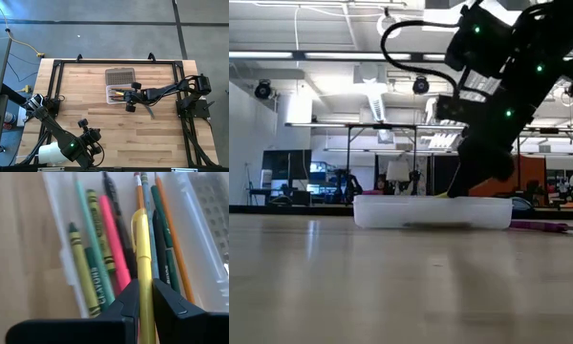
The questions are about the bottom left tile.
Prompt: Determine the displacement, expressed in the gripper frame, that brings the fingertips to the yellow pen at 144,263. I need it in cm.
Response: 0.1 centimeters left / 1.6 centimeters up / 0.0 centimeters back.

